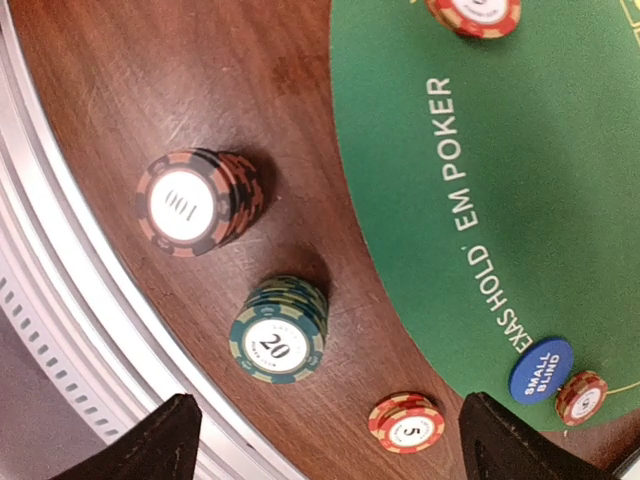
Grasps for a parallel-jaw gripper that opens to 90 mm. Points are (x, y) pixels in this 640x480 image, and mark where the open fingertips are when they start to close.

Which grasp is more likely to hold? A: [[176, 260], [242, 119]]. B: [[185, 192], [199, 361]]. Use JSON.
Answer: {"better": "A", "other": "finger_hits_object"}

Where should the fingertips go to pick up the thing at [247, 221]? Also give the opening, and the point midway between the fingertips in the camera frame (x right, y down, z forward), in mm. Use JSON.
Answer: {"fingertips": [[185, 128], [234, 261]], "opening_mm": 63, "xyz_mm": [-50, -18, 141]}

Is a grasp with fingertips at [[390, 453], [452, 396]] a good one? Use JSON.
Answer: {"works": true}

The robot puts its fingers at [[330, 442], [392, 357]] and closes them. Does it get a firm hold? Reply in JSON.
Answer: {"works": false, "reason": "misses"}

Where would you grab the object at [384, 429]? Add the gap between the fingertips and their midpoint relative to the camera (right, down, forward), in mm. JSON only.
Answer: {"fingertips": [[353, 437], [458, 407]], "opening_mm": 66, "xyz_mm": [49, 112, 179]}

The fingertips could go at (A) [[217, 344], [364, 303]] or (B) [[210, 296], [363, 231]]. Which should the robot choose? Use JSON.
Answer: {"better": "A", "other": "slips"}

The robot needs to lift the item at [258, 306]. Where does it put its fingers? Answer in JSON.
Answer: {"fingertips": [[221, 299], [345, 334]]}

